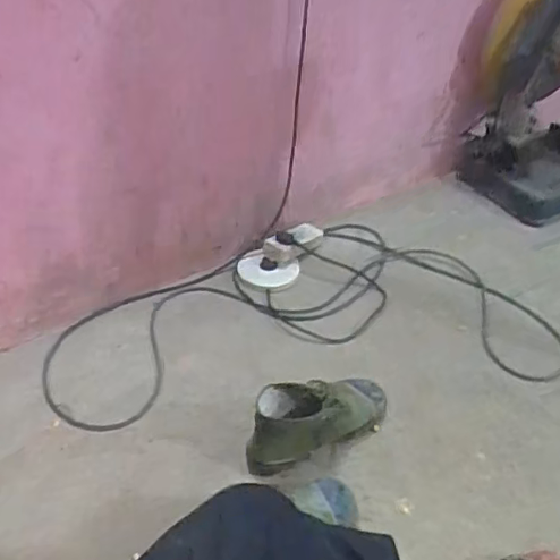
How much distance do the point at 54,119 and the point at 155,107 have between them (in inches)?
7.76

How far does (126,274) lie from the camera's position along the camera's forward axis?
1276 mm

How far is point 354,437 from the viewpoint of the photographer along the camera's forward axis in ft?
3.498

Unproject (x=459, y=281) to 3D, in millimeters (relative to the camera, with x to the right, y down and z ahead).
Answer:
(375, 4, 1420)

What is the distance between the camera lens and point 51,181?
1.116 meters

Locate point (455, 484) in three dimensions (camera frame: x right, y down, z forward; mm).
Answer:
(257, 301, 999)

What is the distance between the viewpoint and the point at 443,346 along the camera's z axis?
1.241 meters

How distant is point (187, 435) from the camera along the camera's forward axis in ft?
3.517

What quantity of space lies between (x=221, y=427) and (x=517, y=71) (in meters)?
1.093

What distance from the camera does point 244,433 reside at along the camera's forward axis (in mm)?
1069

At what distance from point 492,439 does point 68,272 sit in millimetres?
765

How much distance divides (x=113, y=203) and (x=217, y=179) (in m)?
0.263

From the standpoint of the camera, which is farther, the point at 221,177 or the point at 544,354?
the point at 221,177

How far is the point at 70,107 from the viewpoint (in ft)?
3.529

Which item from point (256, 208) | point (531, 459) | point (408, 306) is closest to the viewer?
point (531, 459)

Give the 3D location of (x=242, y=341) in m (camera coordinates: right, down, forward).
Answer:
(-0.070, 0.114, 1.243)

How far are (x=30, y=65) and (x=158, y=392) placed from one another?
0.555 metres

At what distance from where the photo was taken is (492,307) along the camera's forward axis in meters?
1.361

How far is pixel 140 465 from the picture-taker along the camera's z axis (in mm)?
1021

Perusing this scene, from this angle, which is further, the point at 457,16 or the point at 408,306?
the point at 457,16

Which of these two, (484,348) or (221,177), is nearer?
(484,348)

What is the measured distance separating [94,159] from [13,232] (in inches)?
7.40

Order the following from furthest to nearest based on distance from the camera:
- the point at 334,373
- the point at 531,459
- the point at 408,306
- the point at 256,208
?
the point at 256,208, the point at 408,306, the point at 334,373, the point at 531,459
